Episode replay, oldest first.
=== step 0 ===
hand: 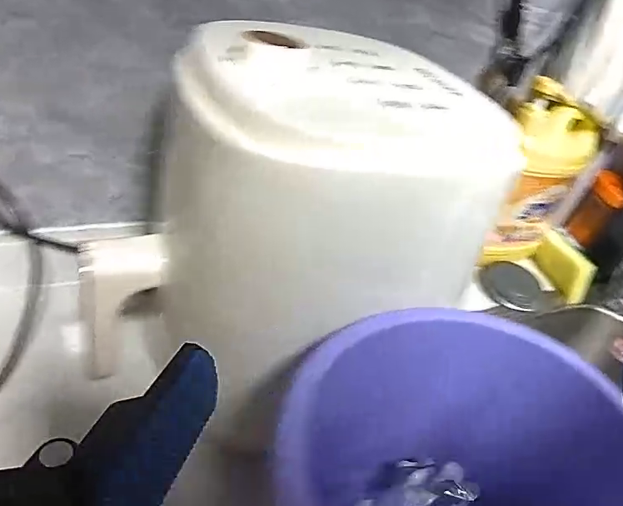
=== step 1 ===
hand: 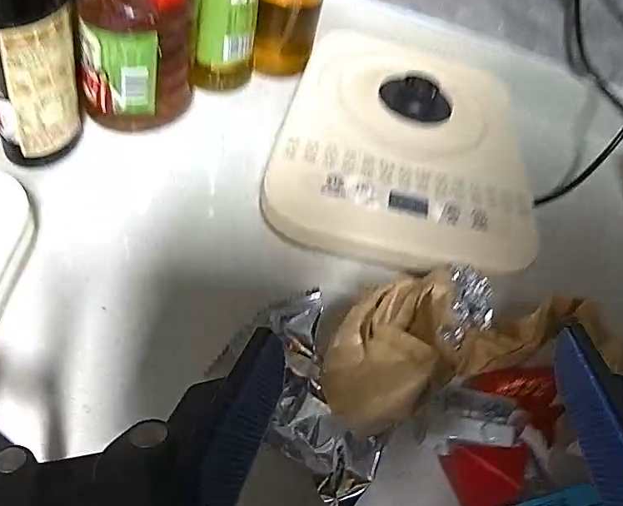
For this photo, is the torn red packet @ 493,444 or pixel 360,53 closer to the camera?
the torn red packet @ 493,444
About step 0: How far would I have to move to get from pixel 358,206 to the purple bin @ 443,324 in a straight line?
9.1 cm
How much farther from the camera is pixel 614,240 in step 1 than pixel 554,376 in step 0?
7.8 cm
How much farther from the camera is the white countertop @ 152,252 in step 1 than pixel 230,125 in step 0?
5.4 cm
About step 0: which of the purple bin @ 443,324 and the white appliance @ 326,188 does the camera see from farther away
the purple bin
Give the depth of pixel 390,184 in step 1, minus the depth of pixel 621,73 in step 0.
-18.0 cm
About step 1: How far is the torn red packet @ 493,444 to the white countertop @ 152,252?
20.3 cm
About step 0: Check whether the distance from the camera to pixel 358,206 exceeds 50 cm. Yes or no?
no
